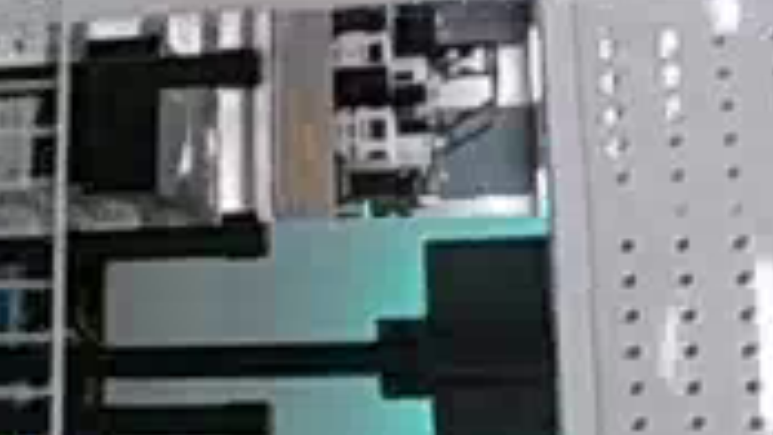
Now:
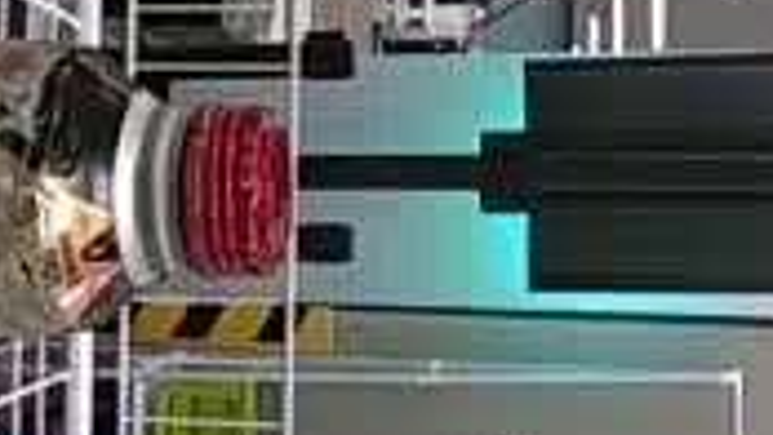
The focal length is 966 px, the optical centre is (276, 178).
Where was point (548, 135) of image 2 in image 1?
[448, 313]
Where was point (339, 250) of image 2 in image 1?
[260, 426]
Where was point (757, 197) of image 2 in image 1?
hidden
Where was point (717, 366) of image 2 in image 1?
out of view
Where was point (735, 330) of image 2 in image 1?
out of view
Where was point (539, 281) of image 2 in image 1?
out of view
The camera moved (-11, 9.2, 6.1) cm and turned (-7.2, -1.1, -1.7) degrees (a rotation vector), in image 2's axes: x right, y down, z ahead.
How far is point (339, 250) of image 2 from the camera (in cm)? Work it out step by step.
Match in image 1: (260, 426)
Lens distortion: small
Corrected for the turn = (260, 426) rotated by (7.2, 1.1, 1.7) degrees = (273, 300)
Shift in x = 273 - 339 = -66 px
Pixels from centre = 273 - 276 = -3 px
Depth = (focal length · move right - pixels from centre · move ahead) / shift = (966 · (-11) - (-3) · 6.1) / (-66) = (-10626 - (-18.3)) / (-66) = -10607.7 / (-66) = 160.7 cm
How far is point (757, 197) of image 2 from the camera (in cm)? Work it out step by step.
Match in image 1: hidden, so can't triangulate
Depth by eye ≈ 123.8 cm
